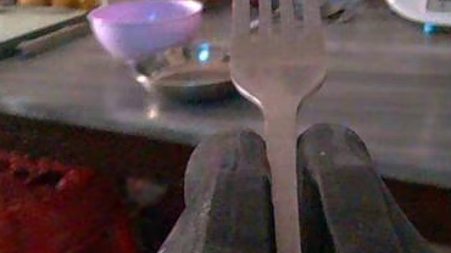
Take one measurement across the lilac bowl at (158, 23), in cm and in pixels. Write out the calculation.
True size ≈ 12.1 cm
Opposite edges: (98, 38), (200, 13)
Size in the image = sqrt((200 - 98)^2 + (38 - 13)^2) = 105 px
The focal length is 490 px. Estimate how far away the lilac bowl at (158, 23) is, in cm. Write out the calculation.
Distance = focal length * true size / size in the image = 490 * 12.1 / 105 = 56.5 cm
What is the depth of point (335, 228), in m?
0.066
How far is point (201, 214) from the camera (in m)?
0.068
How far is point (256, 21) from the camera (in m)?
0.133
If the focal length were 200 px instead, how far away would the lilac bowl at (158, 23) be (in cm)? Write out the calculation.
Distance = focal length * true size / size in the image = 200 * 12.1 / 105 = 23.0 cm
